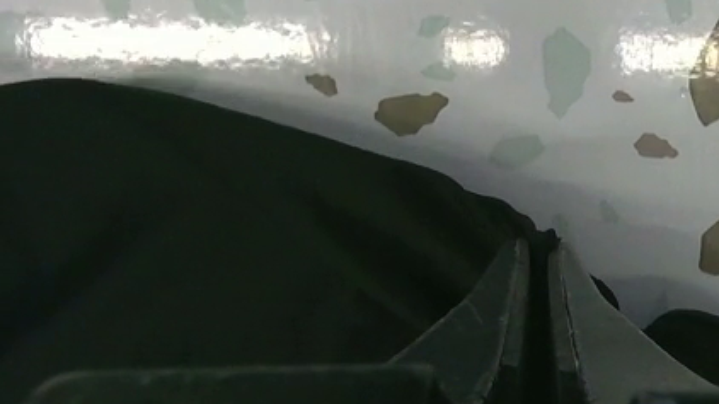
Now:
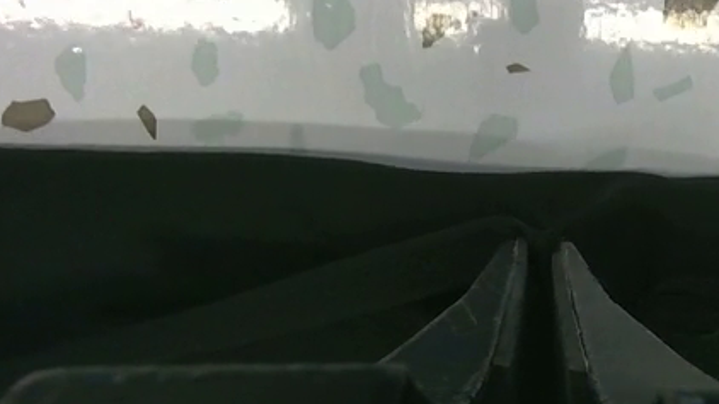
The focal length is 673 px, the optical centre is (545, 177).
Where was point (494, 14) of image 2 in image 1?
hidden
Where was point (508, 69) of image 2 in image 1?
hidden
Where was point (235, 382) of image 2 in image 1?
on the gripper
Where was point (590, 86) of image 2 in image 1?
hidden
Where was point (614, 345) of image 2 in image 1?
on the gripper
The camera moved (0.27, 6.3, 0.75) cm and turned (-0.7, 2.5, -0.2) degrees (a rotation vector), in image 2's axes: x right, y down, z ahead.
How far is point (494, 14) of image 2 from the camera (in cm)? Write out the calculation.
Match in image 1: hidden, so can't triangulate
Depth by eye ≈ 17.4 cm
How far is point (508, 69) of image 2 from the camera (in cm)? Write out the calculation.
Match in image 1: hidden, so can't triangulate
Depth by eye ≈ 17.7 cm
